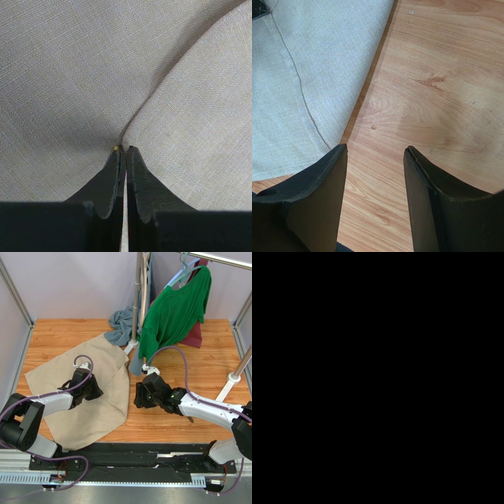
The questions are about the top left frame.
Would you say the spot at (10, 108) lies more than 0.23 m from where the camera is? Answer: No
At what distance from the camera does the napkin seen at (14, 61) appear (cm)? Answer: Roughly 12 cm.
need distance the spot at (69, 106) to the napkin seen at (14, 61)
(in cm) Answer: Somewhere around 3 cm.
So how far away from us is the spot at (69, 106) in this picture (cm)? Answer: The depth is 14 cm.
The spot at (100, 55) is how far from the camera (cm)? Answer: About 14 cm.
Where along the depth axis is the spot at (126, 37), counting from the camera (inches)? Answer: I'd say 6 in.
